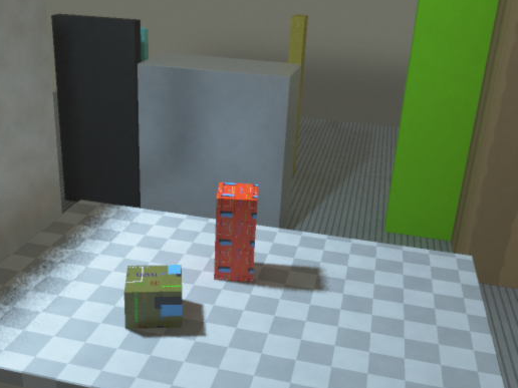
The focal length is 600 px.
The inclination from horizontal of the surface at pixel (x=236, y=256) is 90°.
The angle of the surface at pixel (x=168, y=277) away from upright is 90°.
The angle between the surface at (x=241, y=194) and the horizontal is 1°.
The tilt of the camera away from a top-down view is 68°.
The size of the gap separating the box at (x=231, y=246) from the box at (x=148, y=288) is 9 cm.
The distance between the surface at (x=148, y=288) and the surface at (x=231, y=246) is 20 cm.
